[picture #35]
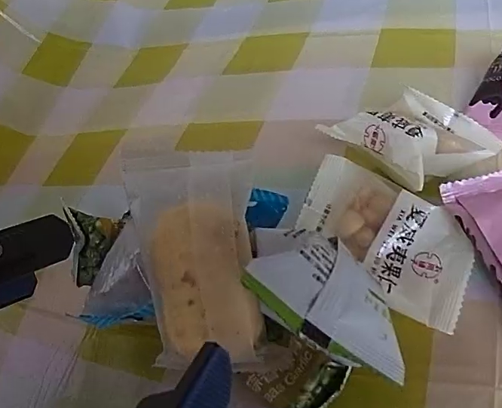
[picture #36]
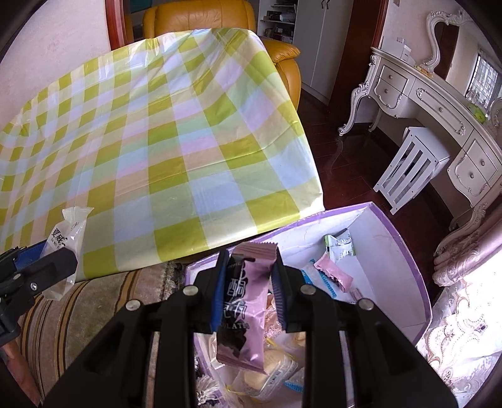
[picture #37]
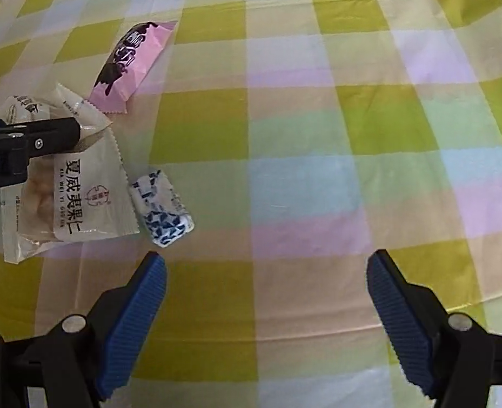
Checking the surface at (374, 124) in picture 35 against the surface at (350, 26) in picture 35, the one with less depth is the surface at (374, 124) in picture 35.
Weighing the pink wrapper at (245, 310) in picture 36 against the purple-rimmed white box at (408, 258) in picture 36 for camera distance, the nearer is the pink wrapper.
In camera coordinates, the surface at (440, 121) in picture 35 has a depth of 217 millimetres.
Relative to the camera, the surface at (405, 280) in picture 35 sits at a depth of 177 millimetres.
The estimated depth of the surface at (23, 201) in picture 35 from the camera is 330 millimetres.
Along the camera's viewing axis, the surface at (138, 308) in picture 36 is 62 millimetres out.
